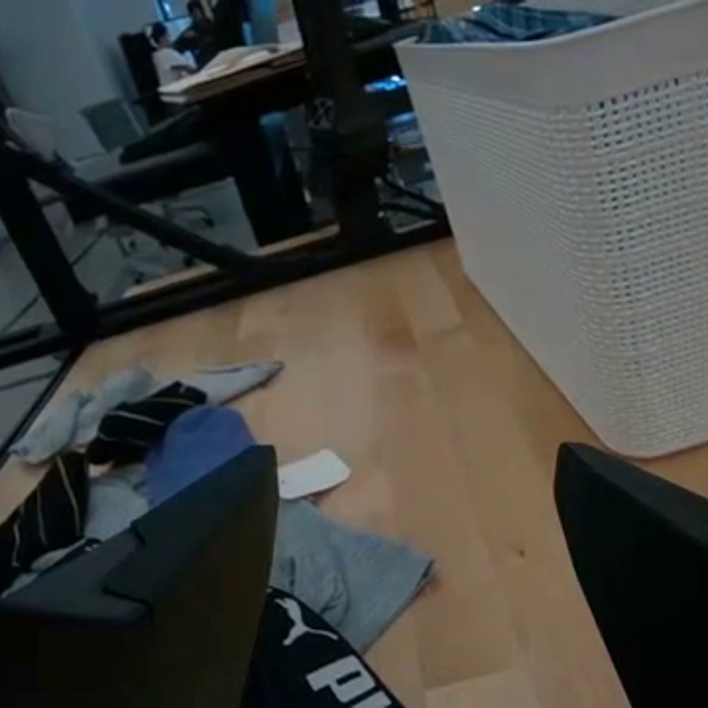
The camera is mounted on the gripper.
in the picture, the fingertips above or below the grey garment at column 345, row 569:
above
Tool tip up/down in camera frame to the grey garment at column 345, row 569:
down
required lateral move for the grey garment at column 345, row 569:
left
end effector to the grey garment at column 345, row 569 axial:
18 cm
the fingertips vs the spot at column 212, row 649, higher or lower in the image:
higher
